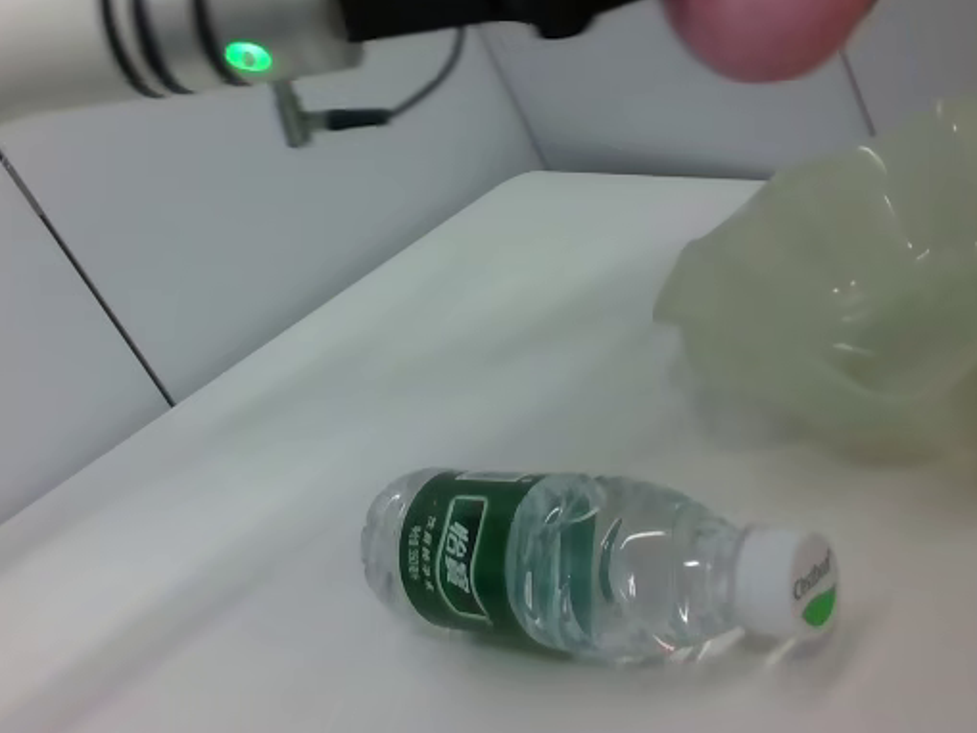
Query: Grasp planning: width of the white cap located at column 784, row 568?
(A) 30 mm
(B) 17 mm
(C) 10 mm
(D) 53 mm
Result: (A) 30 mm
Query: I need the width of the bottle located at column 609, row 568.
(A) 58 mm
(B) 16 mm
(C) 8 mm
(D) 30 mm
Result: (A) 58 mm
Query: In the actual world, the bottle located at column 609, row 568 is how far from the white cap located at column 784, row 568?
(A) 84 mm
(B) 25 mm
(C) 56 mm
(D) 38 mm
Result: (C) 56 mm
